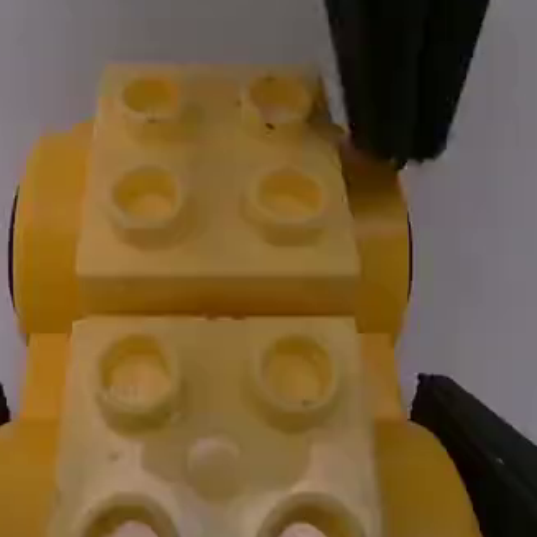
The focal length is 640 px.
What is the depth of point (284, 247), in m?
0.076
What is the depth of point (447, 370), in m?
0.110
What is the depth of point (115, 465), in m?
0.063
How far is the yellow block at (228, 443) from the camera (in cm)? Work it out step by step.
Physical size ≈ 3.1 cm
Opposite edges: (61, 443), (370, 443)
Size in pixels = 370 − 61 = 309 px
Distance from the camera = focal length × physical size / size in pixels = 640 × 3.1 / 309 = 6.4 cm
